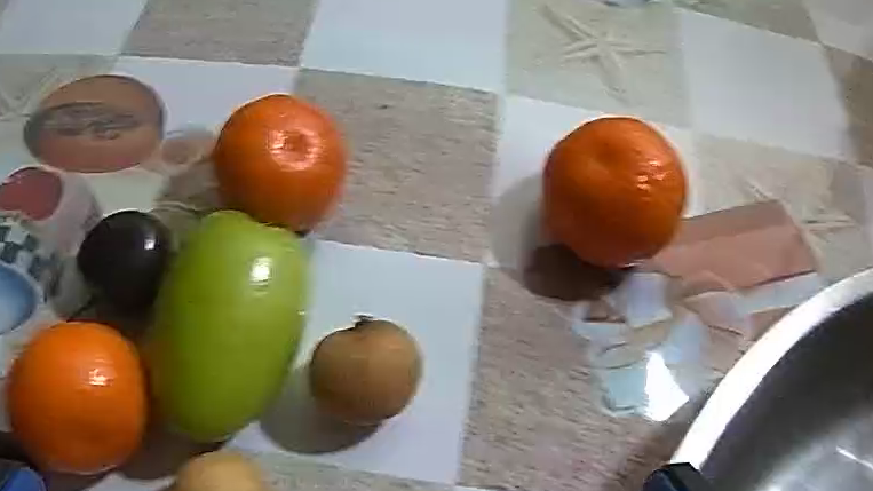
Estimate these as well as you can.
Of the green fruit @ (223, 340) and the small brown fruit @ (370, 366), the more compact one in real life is the small brown fruit.
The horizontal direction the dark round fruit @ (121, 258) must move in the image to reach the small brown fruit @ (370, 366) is right.
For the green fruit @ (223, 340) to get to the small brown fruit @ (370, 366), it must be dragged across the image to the right.
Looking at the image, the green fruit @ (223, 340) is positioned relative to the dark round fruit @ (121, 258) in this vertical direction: down.
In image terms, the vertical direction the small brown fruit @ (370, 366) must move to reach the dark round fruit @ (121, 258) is up.
